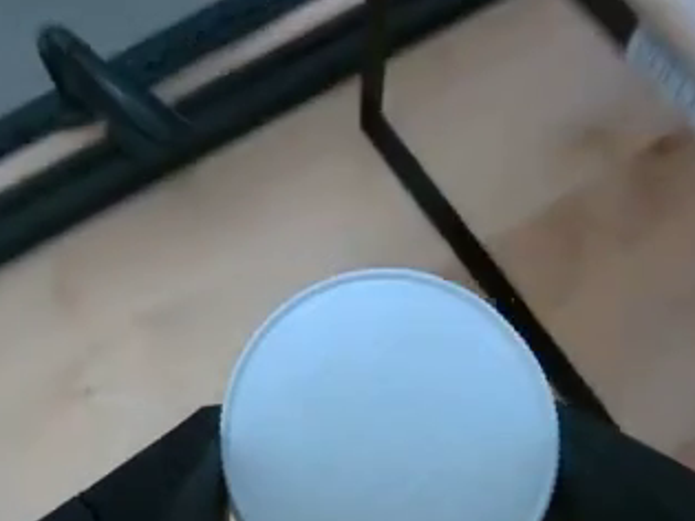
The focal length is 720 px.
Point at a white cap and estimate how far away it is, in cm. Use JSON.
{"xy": [387, 429], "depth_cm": 9.5}
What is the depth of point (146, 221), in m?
0.298
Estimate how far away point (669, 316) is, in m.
0.277
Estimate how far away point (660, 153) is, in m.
0.301
